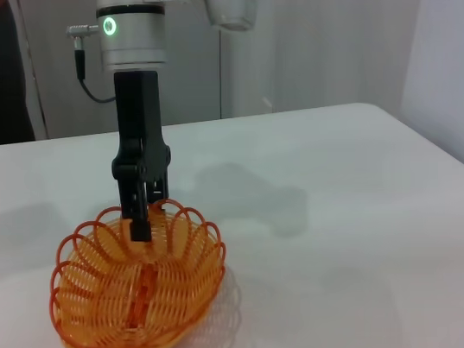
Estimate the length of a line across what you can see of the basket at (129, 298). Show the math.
Physical size ~ 14.5 cm
Edge pixels: (51, 296), (225, 270)
Size in the image = sqrt((225 - 51)**2 + (296 - 270)**2) = 176 px
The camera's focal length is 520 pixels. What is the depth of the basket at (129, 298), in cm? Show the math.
Distance = focal length * physical size / size in the image = 520 * 14.5 / 176 = 42.8 cm
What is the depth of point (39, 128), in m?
1.821
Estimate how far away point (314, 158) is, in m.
0.691
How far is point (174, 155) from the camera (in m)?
0.697
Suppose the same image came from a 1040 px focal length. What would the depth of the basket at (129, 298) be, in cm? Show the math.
Distance = focal length * physical size / size in the image = 1040 * 14.5 / 176 = 85.7 cm
